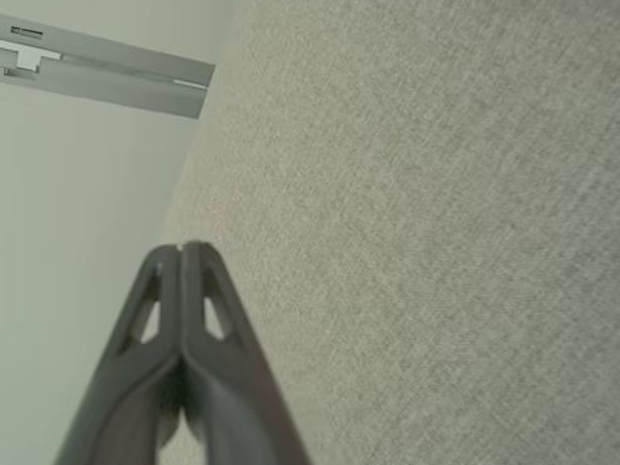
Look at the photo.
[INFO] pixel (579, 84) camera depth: 16.2 centimetres
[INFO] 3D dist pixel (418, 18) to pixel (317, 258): 9.2 centimetres
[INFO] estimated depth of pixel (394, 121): 21.7 centimetres
